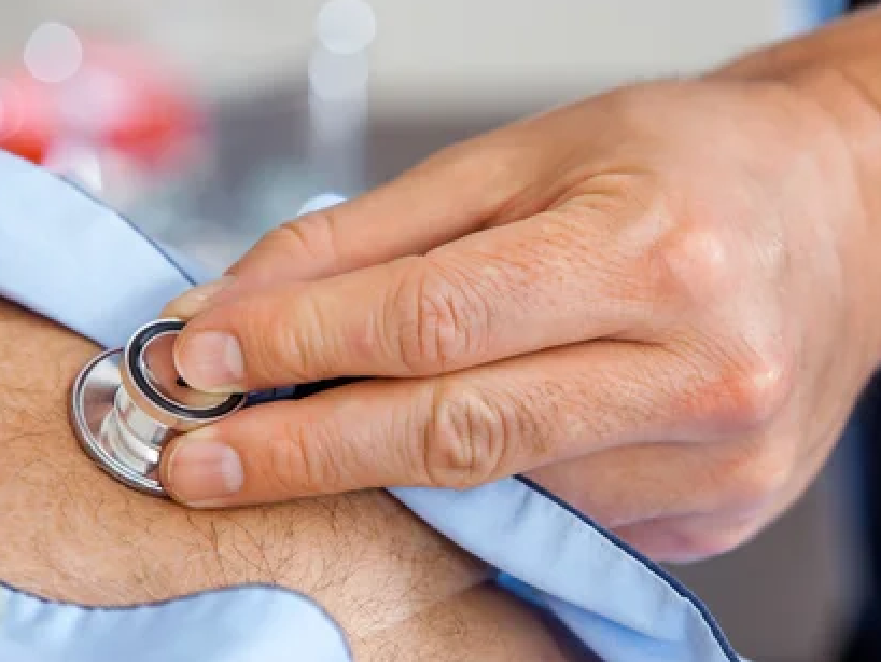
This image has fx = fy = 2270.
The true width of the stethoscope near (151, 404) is 0.04 metres.
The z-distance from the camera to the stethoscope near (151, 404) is 0.51 metres.
